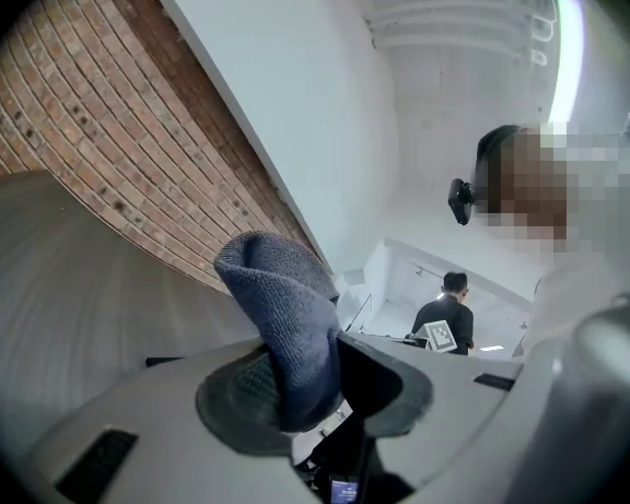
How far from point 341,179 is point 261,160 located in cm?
60.3

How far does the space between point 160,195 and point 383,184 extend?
6.289 ft

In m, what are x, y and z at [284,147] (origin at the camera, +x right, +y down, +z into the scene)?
(-0.138, -0.494, 0.694)

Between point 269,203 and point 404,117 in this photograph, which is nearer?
point 269,203

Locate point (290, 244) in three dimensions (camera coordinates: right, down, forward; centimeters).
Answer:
(-1.6, -0.5, 10.7)

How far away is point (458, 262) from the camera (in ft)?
4.37

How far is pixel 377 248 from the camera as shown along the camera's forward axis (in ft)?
5.62

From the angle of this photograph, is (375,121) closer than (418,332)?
No

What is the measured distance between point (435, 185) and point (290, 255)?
256.2cm

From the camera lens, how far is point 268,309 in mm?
82

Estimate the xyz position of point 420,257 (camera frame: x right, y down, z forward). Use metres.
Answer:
(1.131, 0.058, 1.612)

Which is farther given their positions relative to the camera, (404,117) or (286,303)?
(404,117)

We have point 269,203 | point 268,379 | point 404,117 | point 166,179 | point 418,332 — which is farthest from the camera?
point 404,117

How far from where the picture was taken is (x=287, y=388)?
82mm

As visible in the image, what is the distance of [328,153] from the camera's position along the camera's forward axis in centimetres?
92.1

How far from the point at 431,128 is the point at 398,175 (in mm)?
762

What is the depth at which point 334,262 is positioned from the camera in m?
1.52

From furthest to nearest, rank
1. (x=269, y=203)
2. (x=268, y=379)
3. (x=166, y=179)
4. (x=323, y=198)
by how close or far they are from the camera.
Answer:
(x=323, y=198) → (x=269, y=203) → (x=166, y=179) → (x=268, y=379)

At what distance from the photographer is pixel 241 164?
703 millimetres

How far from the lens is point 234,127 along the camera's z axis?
596mm

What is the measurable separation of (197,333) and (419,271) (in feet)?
12.54

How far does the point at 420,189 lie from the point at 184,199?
2.45m

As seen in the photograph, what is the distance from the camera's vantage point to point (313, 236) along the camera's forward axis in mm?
1152
